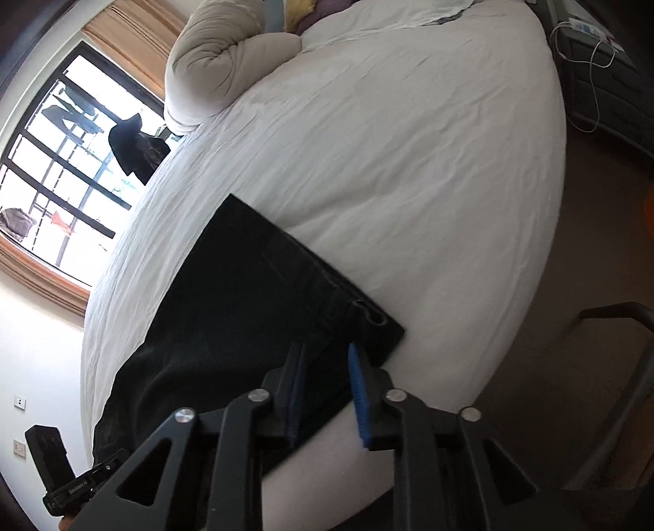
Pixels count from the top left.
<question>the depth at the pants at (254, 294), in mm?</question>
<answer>approximately 165 mm</answer>
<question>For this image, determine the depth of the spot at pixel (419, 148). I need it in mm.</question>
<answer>approximately 154 mm</answer>
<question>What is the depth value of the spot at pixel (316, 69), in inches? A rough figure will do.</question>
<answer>approximately 16 in</answer>
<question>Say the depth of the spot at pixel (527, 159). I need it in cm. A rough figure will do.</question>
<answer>approximately 11 cm</answer>
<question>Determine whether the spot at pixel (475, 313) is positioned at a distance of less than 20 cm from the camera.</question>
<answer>yes</answer>
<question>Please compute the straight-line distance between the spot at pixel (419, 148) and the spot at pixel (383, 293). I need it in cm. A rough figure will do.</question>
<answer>approximately 11 cm</answer>
